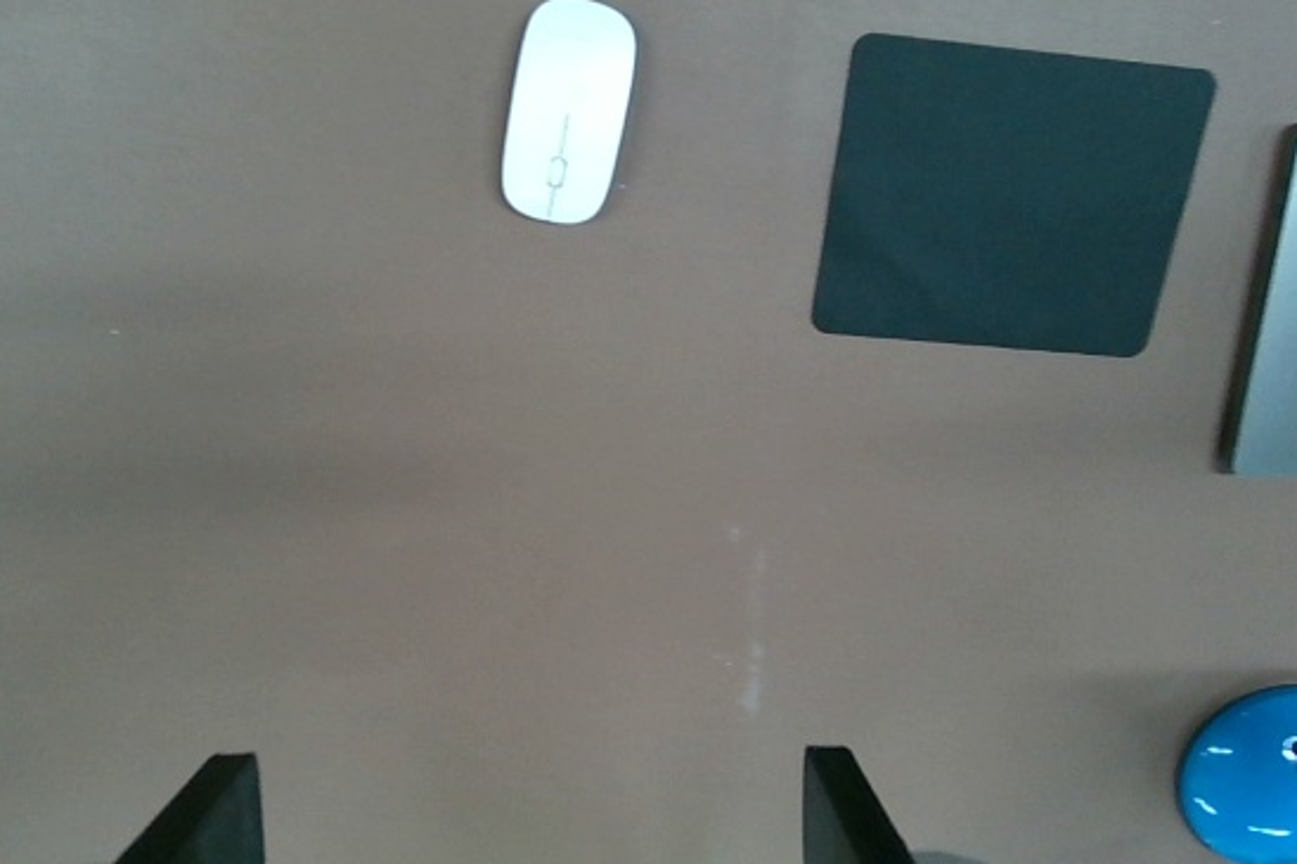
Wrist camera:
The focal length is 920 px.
In camera coordinates, the white mouse located at x=573, y=79 has a depth of 48 cm.
The width of the white mouse located at x=573, y=79 is 6 cm.
The real-world length of the white mouse located at x=573, y=79 comes to approximately 11 cm.
